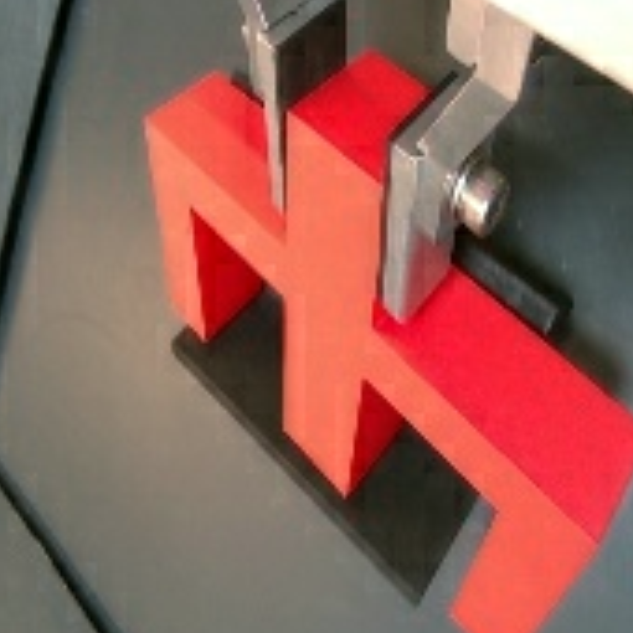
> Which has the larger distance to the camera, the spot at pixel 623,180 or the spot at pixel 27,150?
the spot at pixel 27,150
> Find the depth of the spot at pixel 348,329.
15.8 centimetres
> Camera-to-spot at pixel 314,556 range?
24.8 centimetres
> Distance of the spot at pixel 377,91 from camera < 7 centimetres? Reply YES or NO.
NO
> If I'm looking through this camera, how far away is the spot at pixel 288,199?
15.3 centimetres
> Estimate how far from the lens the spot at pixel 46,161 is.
31.8 centimetres
